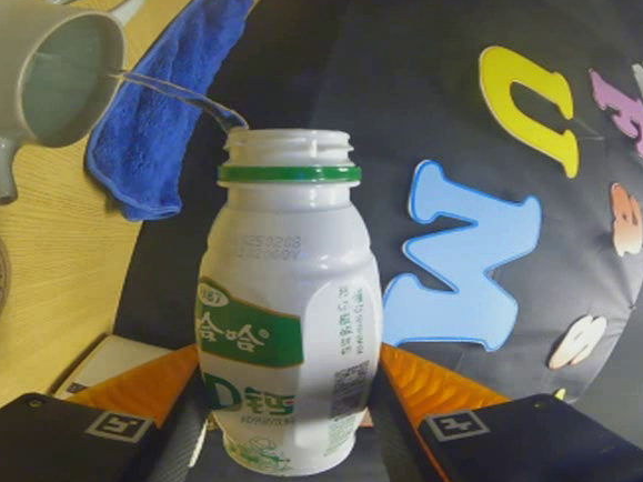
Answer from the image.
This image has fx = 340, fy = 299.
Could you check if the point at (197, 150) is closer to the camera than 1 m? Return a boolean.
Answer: True
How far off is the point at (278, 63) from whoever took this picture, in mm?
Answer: 461 mm.
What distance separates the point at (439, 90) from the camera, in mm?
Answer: 501 mm.
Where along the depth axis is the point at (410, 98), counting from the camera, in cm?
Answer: 51 cm.
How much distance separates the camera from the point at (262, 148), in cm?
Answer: 9 cm.
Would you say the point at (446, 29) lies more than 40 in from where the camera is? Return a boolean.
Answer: False
